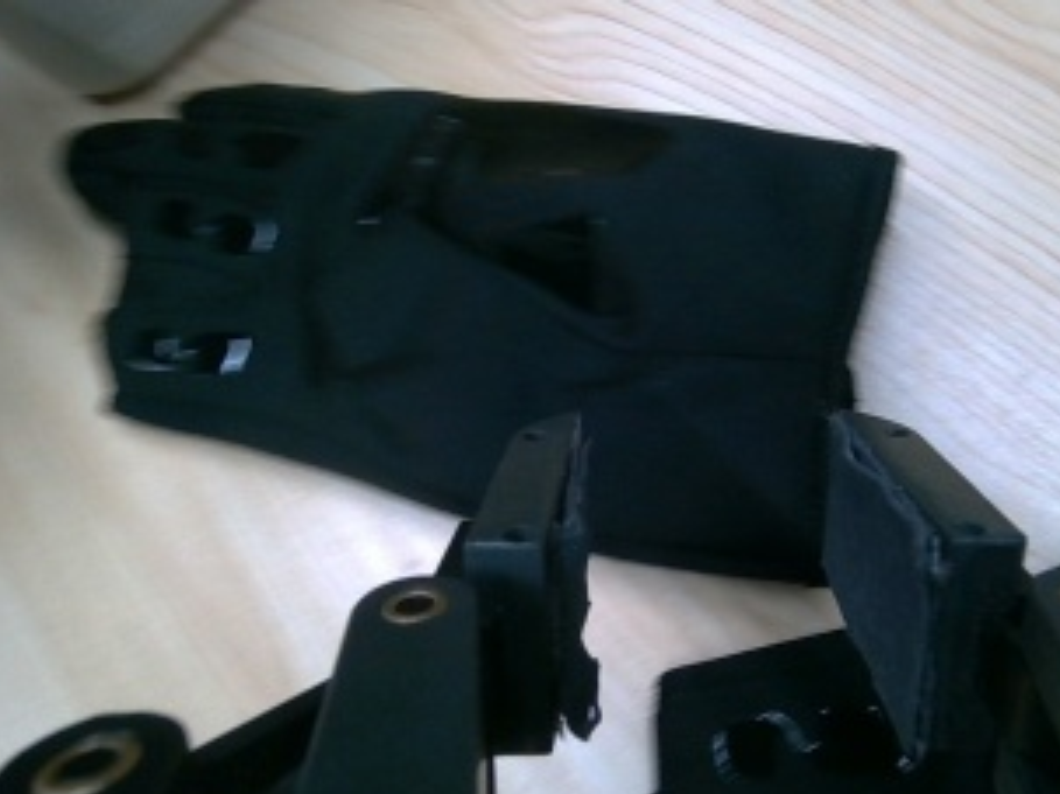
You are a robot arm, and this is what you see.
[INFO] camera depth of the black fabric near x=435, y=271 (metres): 0.164
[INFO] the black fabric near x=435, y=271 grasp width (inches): 3.7
